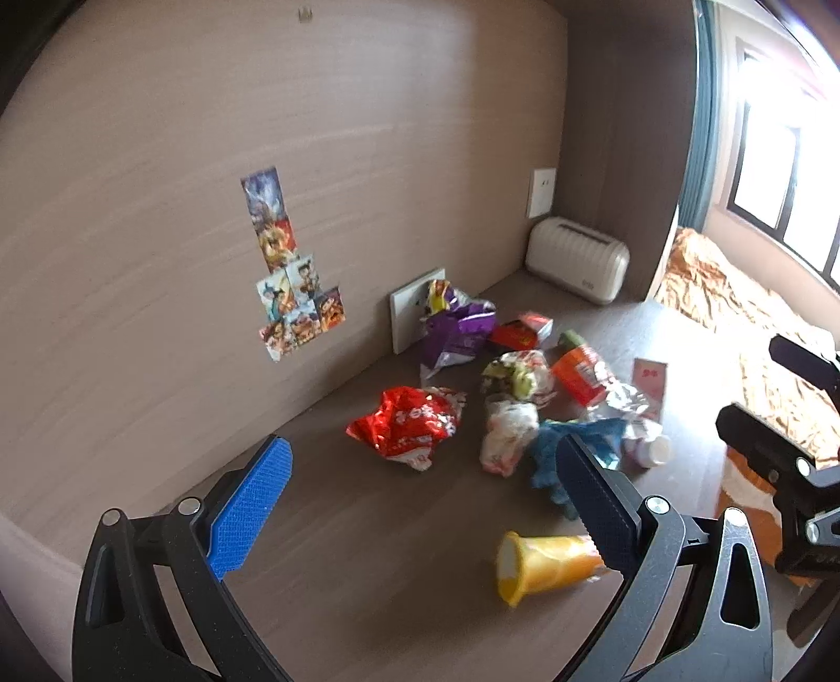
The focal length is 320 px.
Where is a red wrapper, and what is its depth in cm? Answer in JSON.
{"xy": [409, 425], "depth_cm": 26.1}
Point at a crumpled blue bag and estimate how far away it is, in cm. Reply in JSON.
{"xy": [546, 456], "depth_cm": 24.2}
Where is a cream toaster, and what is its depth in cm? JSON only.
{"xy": [577, 259], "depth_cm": 45.7}
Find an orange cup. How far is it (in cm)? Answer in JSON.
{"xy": [546, 565], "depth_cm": 17.3}
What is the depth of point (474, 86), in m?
0.260
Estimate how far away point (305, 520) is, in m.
0.243
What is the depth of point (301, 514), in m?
0.247
